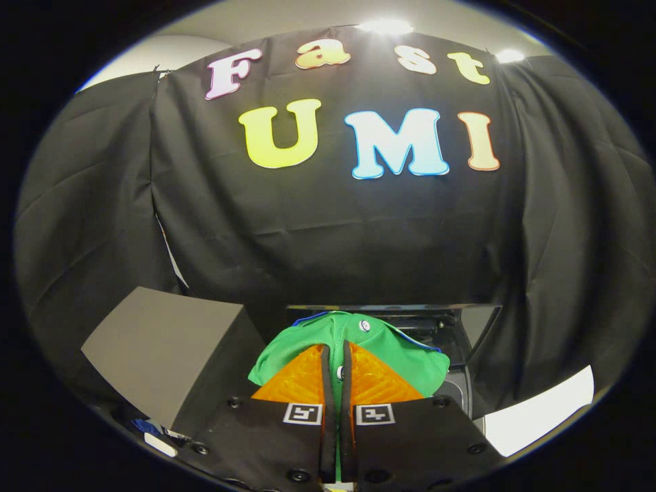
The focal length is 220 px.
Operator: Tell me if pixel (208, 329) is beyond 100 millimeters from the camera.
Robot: yes
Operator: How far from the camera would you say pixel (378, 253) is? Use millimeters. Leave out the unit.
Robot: 867
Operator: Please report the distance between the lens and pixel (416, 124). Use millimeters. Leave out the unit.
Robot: 653
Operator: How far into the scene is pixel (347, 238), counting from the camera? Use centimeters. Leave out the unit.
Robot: 86.4
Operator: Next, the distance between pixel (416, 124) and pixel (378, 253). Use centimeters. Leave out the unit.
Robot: 59.4
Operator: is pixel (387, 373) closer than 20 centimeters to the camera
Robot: yes
